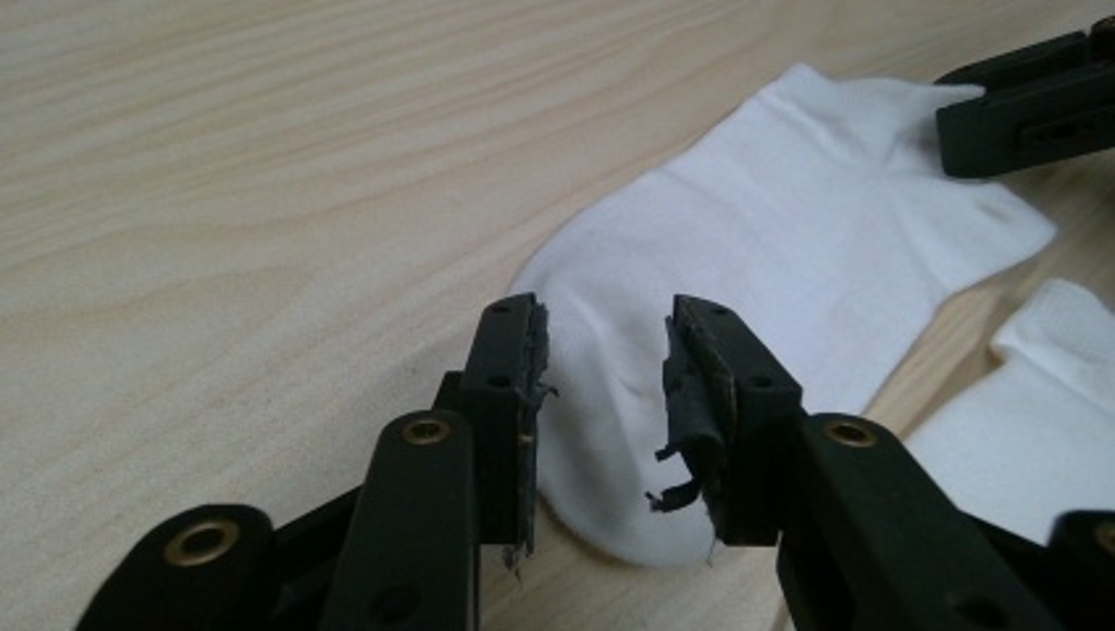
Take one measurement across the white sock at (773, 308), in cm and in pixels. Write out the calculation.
Actual span ≈ 8.2 cm
Endpoints: (650, 173), (863, 406)
Span in the image = √((863 − 650)² + (406 − 173)²) = 316 px
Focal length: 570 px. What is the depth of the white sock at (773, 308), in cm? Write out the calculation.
Depth = focal length × actual span / span in the image = 570 × 8.2 / 316 = 14.8 cm
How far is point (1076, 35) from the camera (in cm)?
17.3
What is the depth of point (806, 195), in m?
0.17
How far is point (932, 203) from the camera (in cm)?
17.6
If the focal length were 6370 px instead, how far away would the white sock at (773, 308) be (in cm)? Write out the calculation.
Depth = focal length × actual span / span in the image = 6370 × 8.2 / 316 = 165.3 cm
